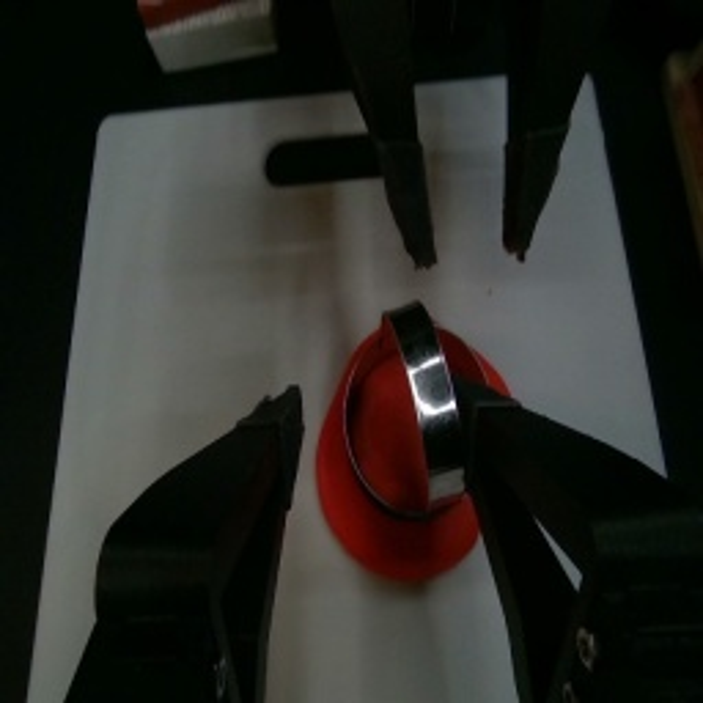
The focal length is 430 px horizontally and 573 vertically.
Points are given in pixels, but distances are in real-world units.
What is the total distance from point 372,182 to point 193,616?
0.661 ft

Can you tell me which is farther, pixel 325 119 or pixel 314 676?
pixel 325 119

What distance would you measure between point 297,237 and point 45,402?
146 mm

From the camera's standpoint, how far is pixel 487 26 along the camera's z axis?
0.259m

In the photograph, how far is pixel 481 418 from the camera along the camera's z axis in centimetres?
11.6

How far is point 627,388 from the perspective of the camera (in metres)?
0.203

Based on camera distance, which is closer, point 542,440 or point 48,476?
point 542,440

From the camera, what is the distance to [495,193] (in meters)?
0.232

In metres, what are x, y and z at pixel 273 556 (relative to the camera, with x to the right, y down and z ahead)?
(-0.020, 0.040, 0.111)

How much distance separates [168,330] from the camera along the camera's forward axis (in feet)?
0.738

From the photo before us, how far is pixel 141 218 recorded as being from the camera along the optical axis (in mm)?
242

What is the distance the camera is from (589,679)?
7.5 cm

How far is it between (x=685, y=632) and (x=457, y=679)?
133mm

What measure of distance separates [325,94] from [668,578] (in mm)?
242

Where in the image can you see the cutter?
(416, 399)

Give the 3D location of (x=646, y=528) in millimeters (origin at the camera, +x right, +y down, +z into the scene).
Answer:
(50, 22, 71)

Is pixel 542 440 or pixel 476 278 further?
pixel 476 278

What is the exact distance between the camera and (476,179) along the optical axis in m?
0.235
